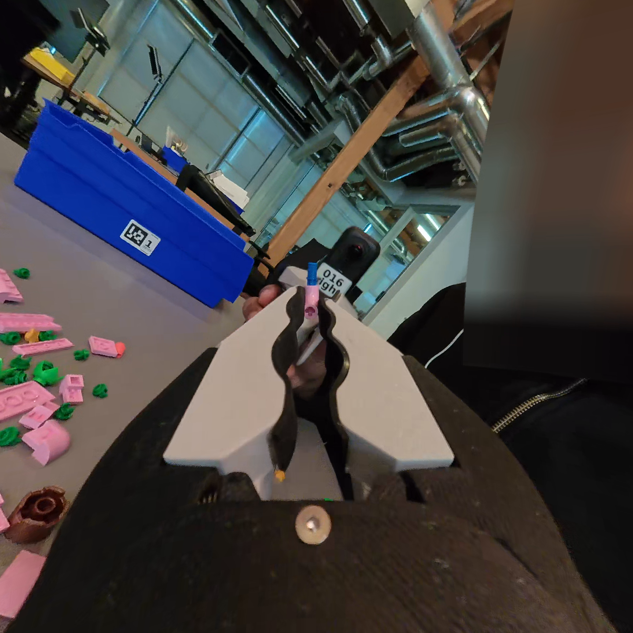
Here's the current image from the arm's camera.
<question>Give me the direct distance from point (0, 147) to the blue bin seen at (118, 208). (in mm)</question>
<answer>214</answer>
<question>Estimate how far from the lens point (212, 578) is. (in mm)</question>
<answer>43</answer>
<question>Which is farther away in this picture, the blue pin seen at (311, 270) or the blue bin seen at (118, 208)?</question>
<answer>blue bin</answer>
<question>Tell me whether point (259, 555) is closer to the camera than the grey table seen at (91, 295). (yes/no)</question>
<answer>yes</answer>
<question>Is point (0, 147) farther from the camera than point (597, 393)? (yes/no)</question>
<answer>yes</answer>
